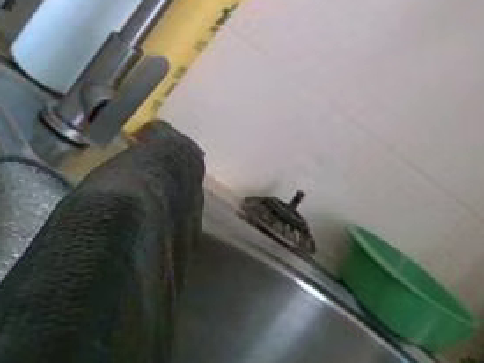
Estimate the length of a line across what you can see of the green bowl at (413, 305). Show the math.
Physical size: about 11.6 cm
Edge pixels: (352, 250), (455, 343)
Apparent size = sqrt((455 - 352)^2 + (343 - 250)^2) = 139 px
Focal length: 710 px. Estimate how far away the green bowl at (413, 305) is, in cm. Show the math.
Depth = focal length * physical size / apparent size = 710 * 11.6 / 139 = 59.3 cm
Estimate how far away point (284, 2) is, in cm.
59.7
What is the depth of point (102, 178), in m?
0.080
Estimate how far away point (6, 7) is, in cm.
48.5
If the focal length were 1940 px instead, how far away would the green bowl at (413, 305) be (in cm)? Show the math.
Depth = focal length * physical size / apparent size = 1940 * 11.6 / 139 = 161.9 cm
